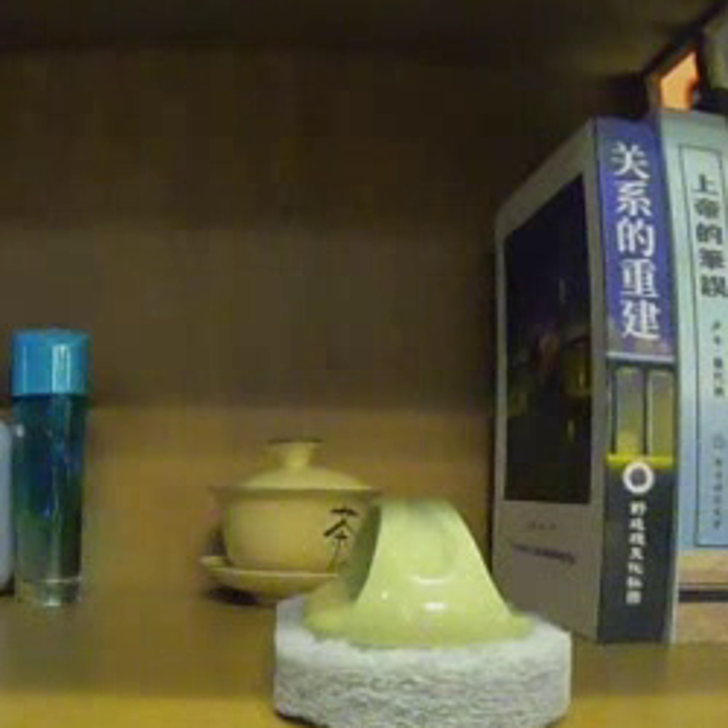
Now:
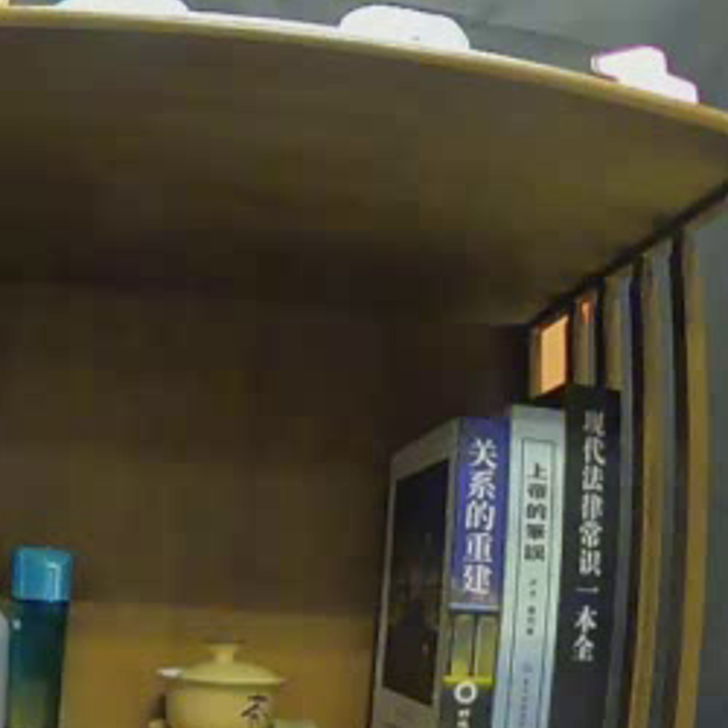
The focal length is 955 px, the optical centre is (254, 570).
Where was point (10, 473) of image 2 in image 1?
[17, 272]
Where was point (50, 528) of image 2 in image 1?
[65, 323]
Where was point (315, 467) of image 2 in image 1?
[396, 238]
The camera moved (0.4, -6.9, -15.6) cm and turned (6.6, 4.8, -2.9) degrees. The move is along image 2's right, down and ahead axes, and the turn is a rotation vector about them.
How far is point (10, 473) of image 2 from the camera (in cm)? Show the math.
Same point in image 1: (17, 272)
Lens distortion: too large to triangulate
Depth by eye ≈ 69.0 cm
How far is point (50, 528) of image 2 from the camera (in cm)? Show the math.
Same point in image 1: (65, 323)
Lens distortion: too large to triangulate
Depth by eye ≈ 69.2 cm
